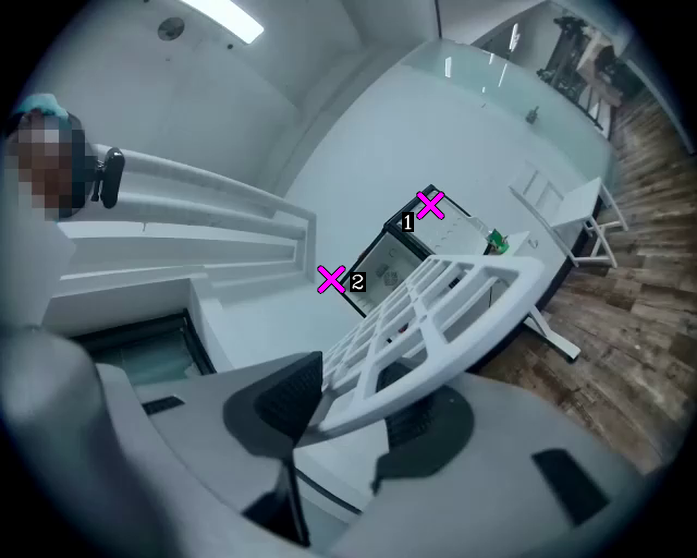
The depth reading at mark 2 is 151.1 centimeters.
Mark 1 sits 75.0 centimeters from the camera.
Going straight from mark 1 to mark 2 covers 102.9 centimeters.
